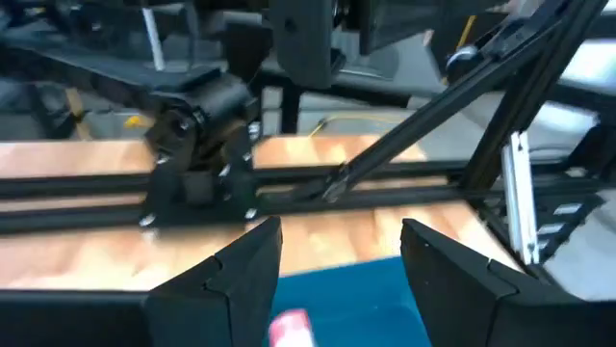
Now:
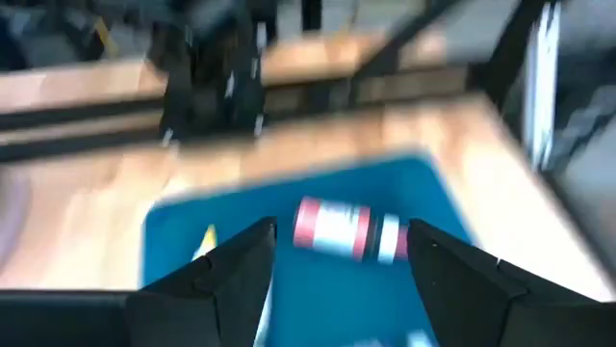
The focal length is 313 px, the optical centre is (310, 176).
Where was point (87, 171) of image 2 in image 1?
[39, 254]
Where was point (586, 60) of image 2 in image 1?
[543, 176]
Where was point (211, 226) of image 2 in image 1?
hidden
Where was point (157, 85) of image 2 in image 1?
[142, 166]
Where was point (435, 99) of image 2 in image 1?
[421, 201]
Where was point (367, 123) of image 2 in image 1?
[360, 218]
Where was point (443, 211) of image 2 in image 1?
hidden
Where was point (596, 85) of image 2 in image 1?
[555, 198]
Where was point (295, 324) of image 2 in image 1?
out of view
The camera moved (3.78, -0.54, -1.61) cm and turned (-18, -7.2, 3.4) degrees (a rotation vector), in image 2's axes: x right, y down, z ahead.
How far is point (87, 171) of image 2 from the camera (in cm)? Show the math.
Same point in image 1: (39, 254)
Lens distortion: small
Corrected for the turn = (39, 254) rotated by (18, 7.2, -3.4) degrees = (110, 164)
Disparity in x = 110 - 87 = 23 px
Pixels from centre = 110 - 310 = -200 px
Depth = (focal length * move right - pixels from centre * move ahead) / disparity = (313 * 3.78 - (-200) * (-1.61)) / 23 = (1183.14 - 322) / 23 = 861.14 / 23 = 37.4 cm
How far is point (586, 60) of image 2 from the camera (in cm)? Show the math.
Same point in image 1: (543, 176)
Lens distortion: small
Corrected for the turn = (543, 176) rotated by (18, 7.2, -3.4) degrees = (625, 50)
Disparity in x = 625 - 586 = 39 px
Pixels from centre = 625 - 310 = 315 px
Depth = (focal length * move right - pixels from centre * move ahead) / disparity = (313 * 3.78 - 315 * (-1.61)) / 39 = (1183.14 - (-507.15)) / 39 = 1690.29 / 39 = 43.3 cm
